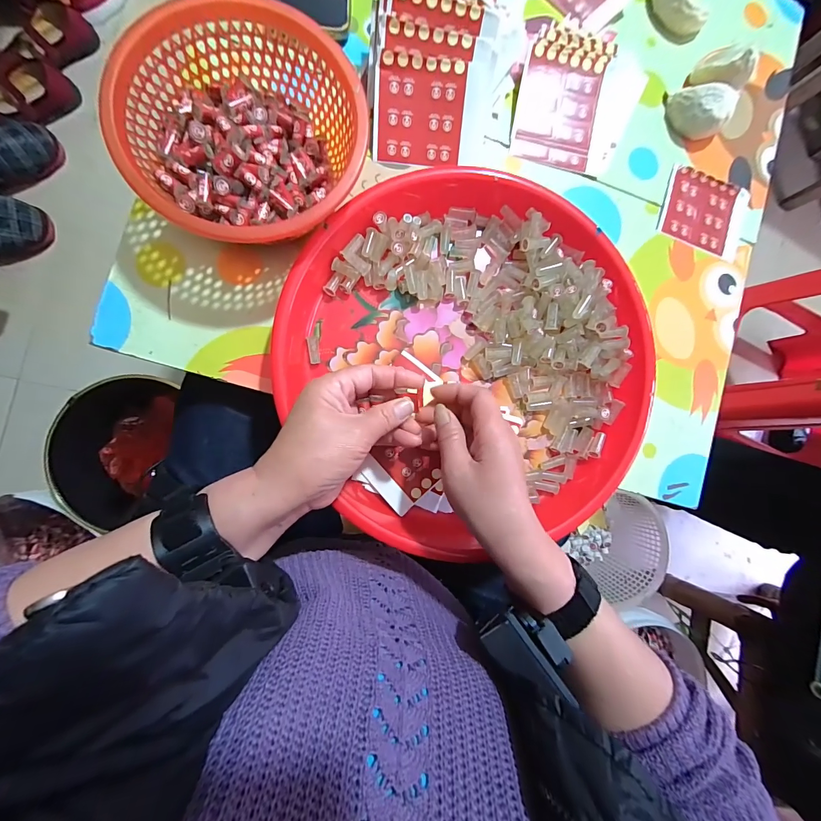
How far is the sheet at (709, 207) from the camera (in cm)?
39.4
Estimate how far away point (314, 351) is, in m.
0.318
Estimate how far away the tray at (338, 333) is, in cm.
32.6
